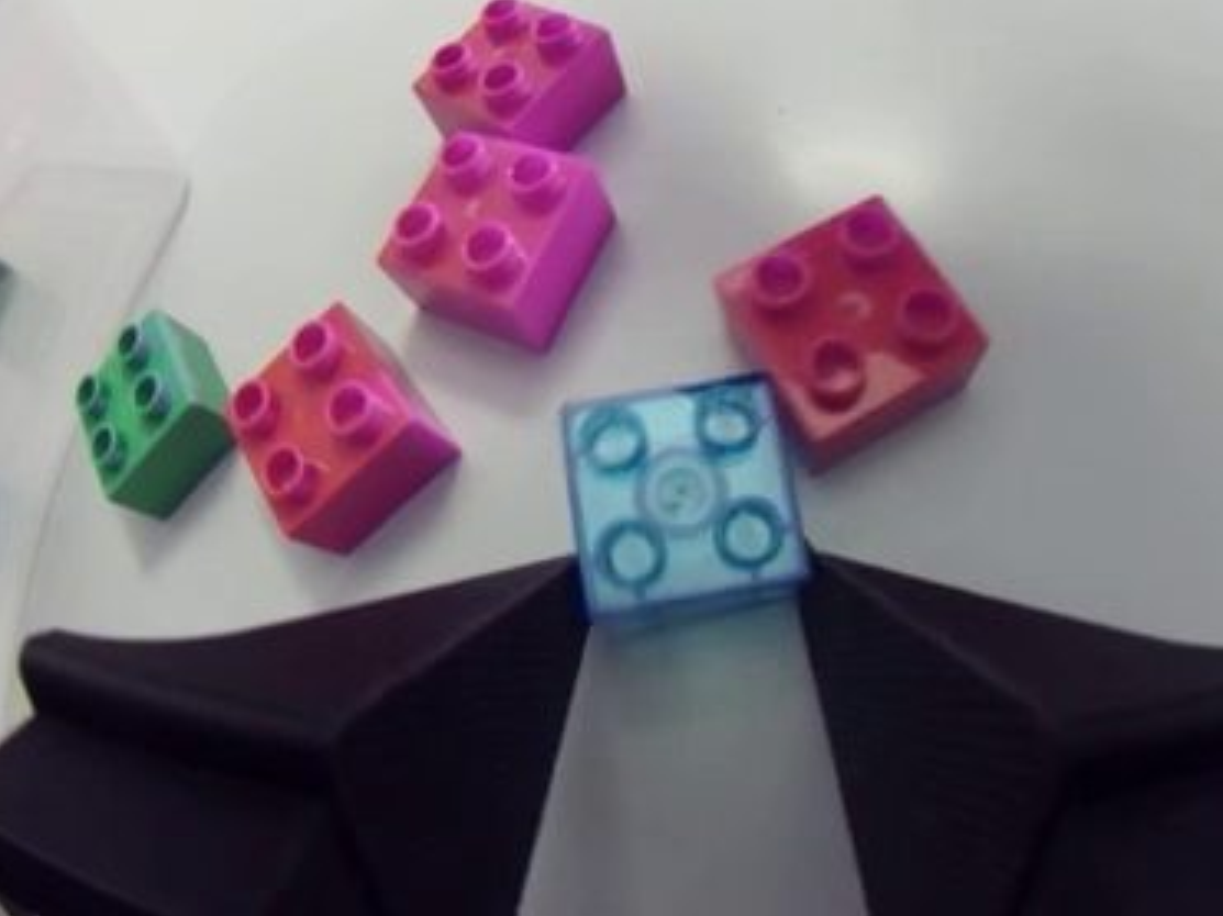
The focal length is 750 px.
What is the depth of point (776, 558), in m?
0.105
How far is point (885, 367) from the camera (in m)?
0.111
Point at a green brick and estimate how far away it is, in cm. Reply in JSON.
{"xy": [149, 400], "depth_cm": 12.5}
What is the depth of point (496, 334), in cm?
13.6
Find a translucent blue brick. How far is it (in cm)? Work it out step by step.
Position in the image: (677, 476)
Endpoints: (665, 392), (700, 610)
Apparent size = √((700 − 665)² + (610 − 392)²) = 221 px
Physical size ≈ 3.3 cm
Depth = focal length × physical size / apparent size = 750 × 3.3 / 221 = 11.2 cm
